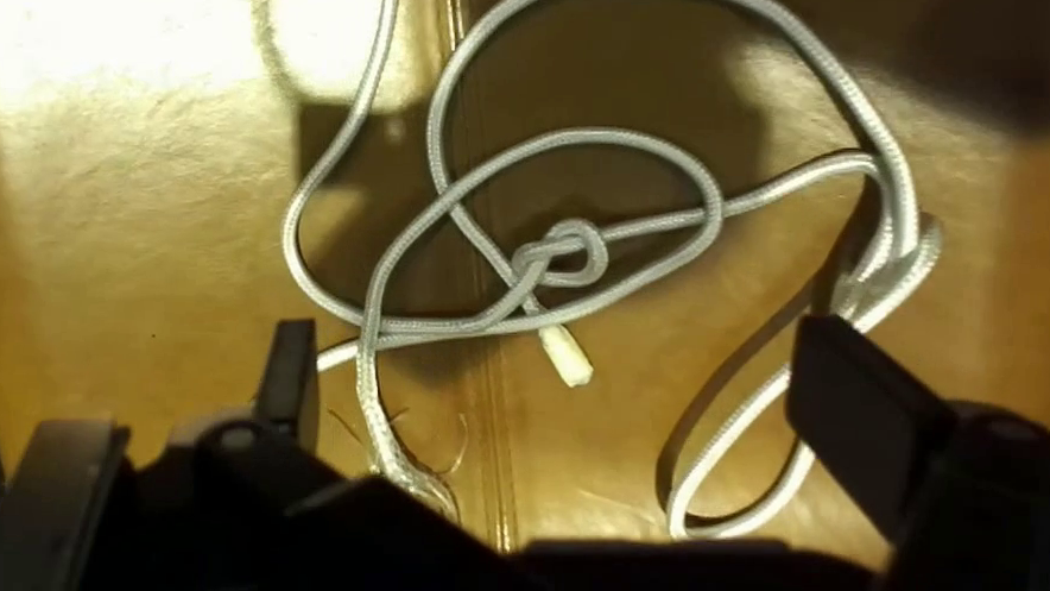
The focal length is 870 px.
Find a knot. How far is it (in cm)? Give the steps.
Position in the image: (574, 237)
Opposite edges: (546, 234), (580, 286)
Span in the image = sqrt((580 - 546)^2 + (286 - 234)^2) = 62 px
Physical span: about 2.4 cm
Depth = focal length * physical span / span in the image = 870 * 2.4 / 62 = 33.7 cm
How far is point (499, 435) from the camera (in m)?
0.346
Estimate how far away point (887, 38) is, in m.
0.284
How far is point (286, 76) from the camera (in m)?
0.314
